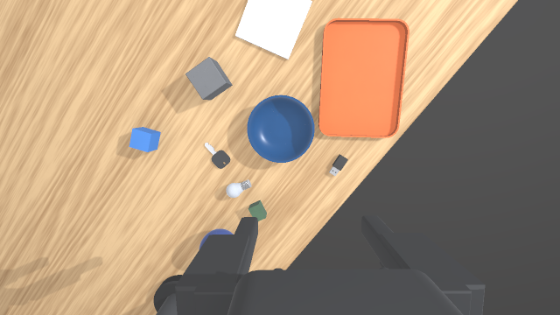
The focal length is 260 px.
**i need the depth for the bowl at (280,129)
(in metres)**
0.418 meters

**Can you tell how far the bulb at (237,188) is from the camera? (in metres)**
0.423 meters

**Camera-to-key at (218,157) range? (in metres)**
0.432 meters

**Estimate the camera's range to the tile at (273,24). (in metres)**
0.390 meters

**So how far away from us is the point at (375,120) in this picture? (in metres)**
0.410 meters

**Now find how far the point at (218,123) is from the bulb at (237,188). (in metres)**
0.108 meters

